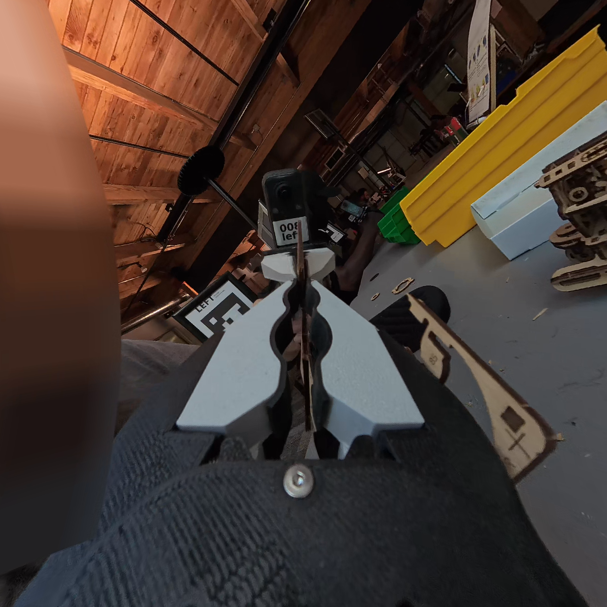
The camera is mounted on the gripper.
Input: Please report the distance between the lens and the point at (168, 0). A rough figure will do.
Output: Around 2.3 m.
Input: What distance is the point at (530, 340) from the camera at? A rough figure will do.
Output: 0.2 m, roughly.
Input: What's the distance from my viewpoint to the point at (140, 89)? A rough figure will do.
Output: That's 2.5 m.
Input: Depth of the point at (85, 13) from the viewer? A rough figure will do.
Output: Roughly 1.9 m.
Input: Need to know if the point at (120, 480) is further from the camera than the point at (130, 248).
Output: No
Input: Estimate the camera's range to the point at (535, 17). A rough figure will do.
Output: That's 4.2 m.
